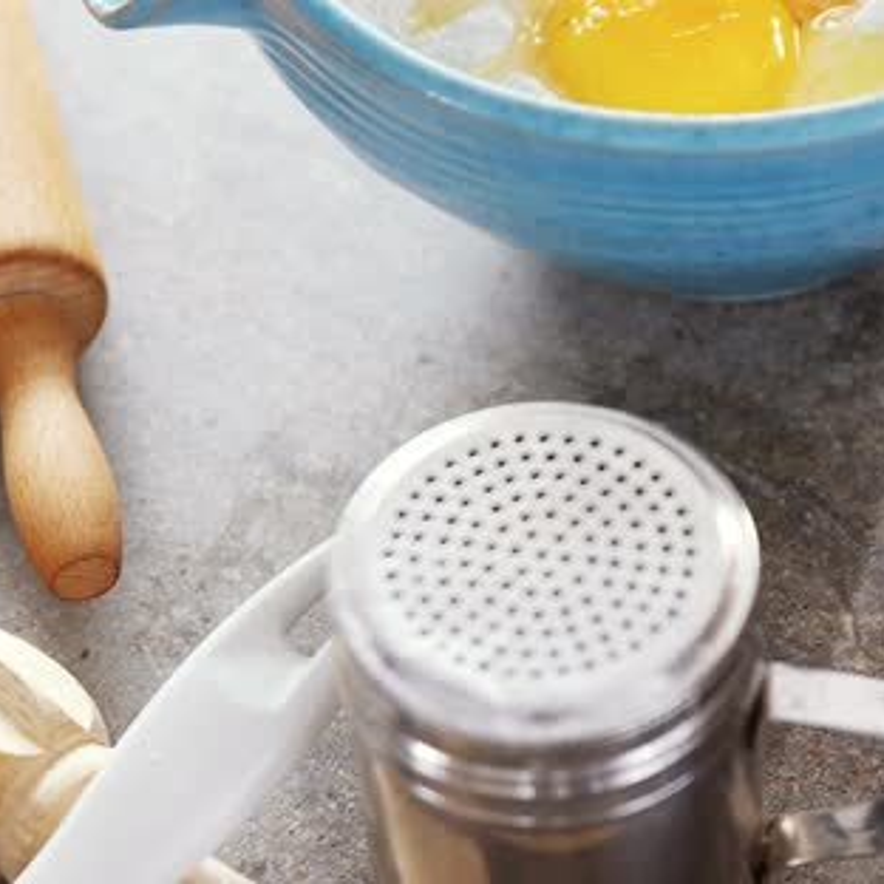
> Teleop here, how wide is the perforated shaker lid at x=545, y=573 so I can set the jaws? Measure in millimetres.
approx. 72 mm
